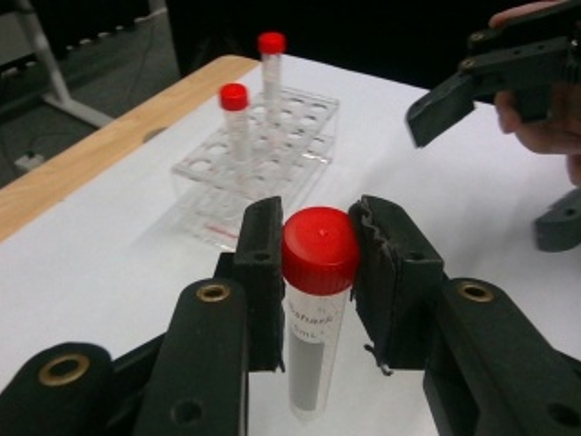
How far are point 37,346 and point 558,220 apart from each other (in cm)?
31.8

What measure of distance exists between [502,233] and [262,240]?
0.33 m

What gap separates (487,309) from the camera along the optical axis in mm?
66

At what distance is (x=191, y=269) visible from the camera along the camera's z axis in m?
0.32

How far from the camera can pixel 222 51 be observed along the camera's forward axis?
1.54m

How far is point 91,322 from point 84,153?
256 millimetres

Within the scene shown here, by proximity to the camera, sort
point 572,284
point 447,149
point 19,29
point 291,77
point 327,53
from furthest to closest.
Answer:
point 19,29, point 327,53, point 291,77, point 447,149, point 572,284

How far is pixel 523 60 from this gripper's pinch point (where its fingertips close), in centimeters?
16.5

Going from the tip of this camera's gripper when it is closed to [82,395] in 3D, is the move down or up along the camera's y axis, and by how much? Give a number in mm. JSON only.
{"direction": "down", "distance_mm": 16}

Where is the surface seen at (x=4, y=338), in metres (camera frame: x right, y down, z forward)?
(-0.204, 0.086, 0.275)

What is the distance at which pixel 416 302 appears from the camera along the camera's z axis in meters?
0.07

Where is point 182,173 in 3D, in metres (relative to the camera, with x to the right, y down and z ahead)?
(-0.082, -0.034, 0.297)

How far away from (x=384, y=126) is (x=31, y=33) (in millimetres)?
1542

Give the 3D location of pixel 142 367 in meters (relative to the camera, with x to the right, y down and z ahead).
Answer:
(-0.025, 0.026, 0.067)

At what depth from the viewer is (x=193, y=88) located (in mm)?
581

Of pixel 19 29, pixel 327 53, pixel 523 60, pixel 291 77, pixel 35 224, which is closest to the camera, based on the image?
pixel 523 60

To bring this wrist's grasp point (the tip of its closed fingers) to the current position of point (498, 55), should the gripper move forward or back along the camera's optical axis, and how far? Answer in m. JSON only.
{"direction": "forward", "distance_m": 0.097}

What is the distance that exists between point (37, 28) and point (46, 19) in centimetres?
59.3

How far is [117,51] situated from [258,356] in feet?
7.89

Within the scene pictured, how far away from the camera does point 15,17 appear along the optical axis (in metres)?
1.41

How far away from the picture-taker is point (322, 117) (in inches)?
14.10

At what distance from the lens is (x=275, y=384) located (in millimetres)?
257

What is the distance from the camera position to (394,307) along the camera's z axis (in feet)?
0.25

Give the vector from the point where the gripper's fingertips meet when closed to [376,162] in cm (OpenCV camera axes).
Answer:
(8.5, -6.7, 31.2)

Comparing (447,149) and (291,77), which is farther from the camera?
(291,77)

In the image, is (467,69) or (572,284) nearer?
(467,69)
